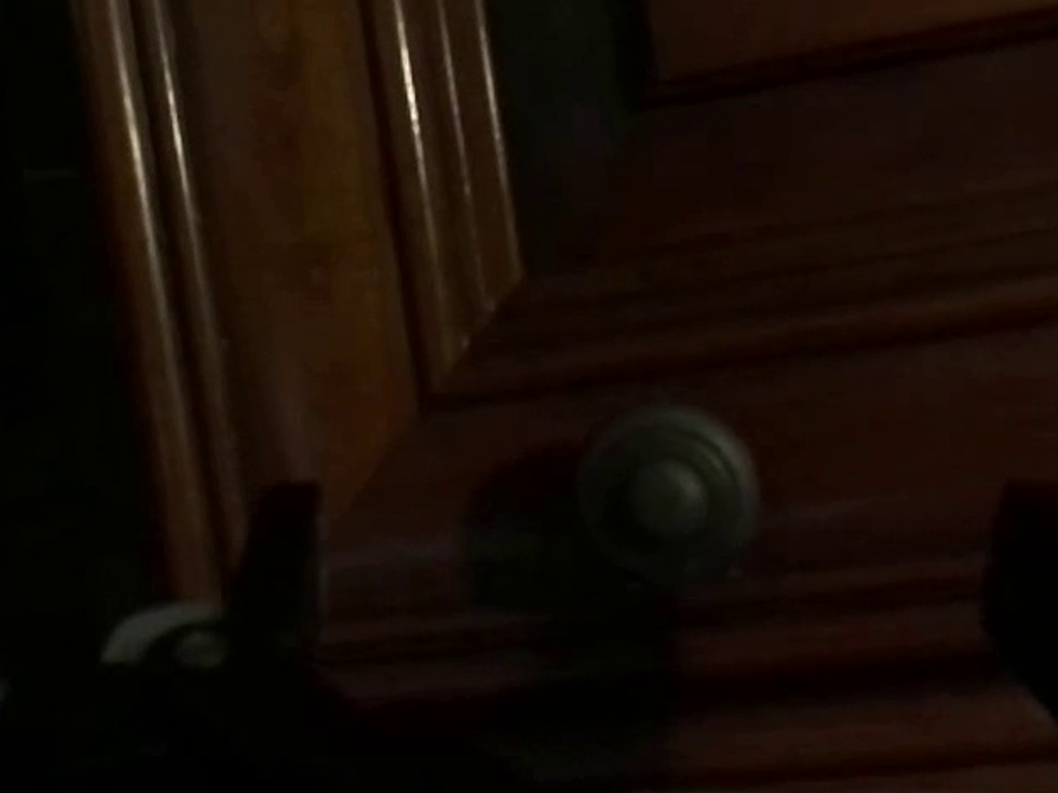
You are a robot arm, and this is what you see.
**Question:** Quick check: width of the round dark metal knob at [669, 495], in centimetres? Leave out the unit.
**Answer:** 2.6

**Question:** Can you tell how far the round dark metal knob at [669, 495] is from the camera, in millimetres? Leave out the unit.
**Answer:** 185

